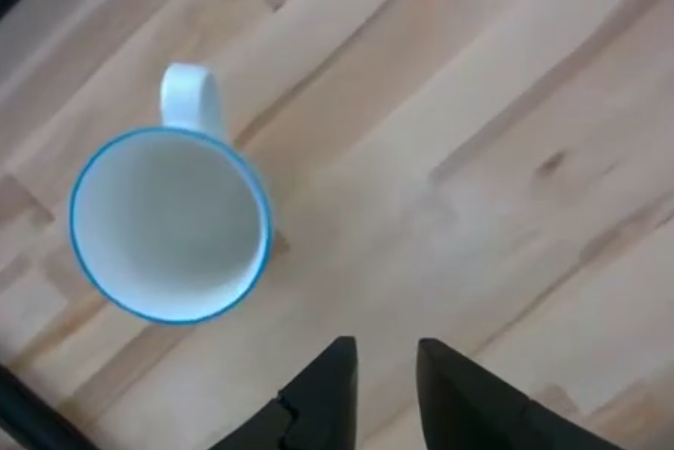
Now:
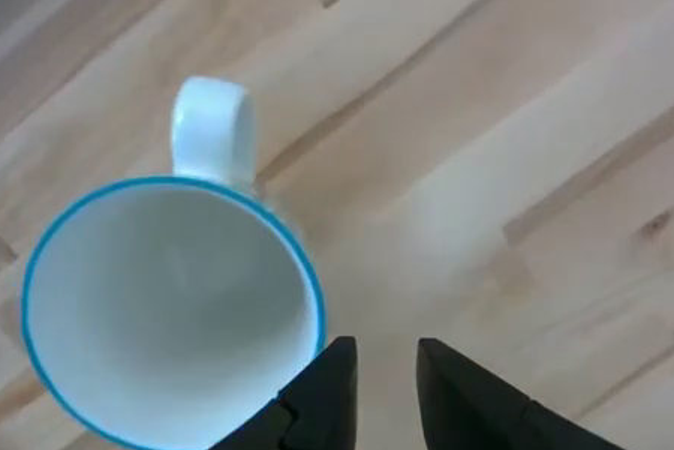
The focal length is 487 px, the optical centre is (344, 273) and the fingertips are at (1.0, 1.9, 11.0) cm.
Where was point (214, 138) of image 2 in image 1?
[189, 100]
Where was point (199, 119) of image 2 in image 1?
[178, 89]
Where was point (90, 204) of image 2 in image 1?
[105, 154]
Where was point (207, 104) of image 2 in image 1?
[182, 79]
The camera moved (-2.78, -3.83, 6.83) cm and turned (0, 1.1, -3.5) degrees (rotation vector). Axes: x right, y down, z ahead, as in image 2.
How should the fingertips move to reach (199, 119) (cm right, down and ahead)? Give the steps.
Match in image 1: (178, 89)
Lens distortion: small
With the camera's turn undone = (178, 89) rotated by (0, -1.1, 3.5) degrees = (179, 78)
Disparity in y = 78 − 119 = -41 px
Pixels from centre = 78 − 273 = -195 px
Depth = (focal length × move down − pixels from centre × move ahead) ÷ disparity = (487 × (-3.83) − (-195) × 6.83) ÷ (-41) = (-1865.21 − (-1331.85)) ÷ (-41) = -533.36 ÷ (-41) = 13.0 cm
Right of the camera = (x − centre x) × depth ÷ focal length = (199 − 344) × 13.0 ÷ 487 = -3.9 cm
Down from the camera = (y − centre y) × depth ÷ focal length = (119 − 273) × 13.0 ÷ 487 = -4.1 cm
Offset = (right, down, depth) − fingertips = (-3.9, -4.1, 13.0) − (1.0, 1.9, 11.0) = (-4.9, -6.0, 2.0) cm
Between the fingers? no
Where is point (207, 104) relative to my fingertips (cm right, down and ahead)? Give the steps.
Match in image 1: (182, 79)
Lens distortion: small
With the camera's turn undone = (182, 79) rotated by (0, -1.1, 3.5) degrees = (184, 68)
Disparity in y = 68 − 104 = -36 px
Pixels from centre = 68 − 273 = -205 px
Depth = (focal length × move down − pixels from centre × move ahead) ÷ disparity = (487 × (-3.83) − (-205) × 6.83) ÷ (-36) = (-1865.21 − (-1400.15)) ÷ (-36) = -465.06 ÷ (-36) = 12.9 cm
Right of the camera = (x − centre x) × depth ÷ focal length = (207 − 344) × 12.9 ÷ 487 = -3.6 cm
Down from the camera = (y − centre y) × depth ÷ focal length = (104 − 273) × 12.9 ÷ 487 = -4.5 cm
Offset = (right, down, depth) − fingertips = (-3.6, -4.5, 12.9) − (1.0, 1.9, 11.0) = (-4.6, -6.4, 1.9) cm
Between the fingers? no
